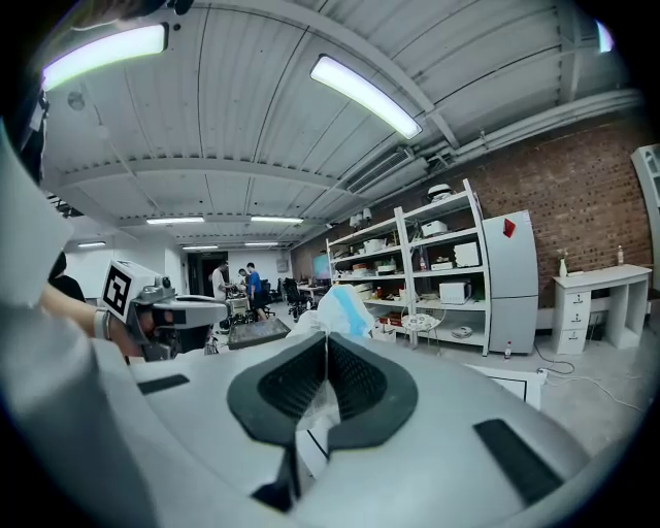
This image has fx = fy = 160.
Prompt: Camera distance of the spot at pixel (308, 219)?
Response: About 458 centimetres.

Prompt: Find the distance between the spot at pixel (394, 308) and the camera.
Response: About 284 centimetres.

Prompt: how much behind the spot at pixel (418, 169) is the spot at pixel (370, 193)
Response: About 78 centimetres.

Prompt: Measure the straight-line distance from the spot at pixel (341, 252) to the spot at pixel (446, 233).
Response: About 225 centimetres.

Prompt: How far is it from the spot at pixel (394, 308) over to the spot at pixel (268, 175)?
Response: About 317 centimetres.

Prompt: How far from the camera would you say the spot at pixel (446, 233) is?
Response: About 173 centimetres.

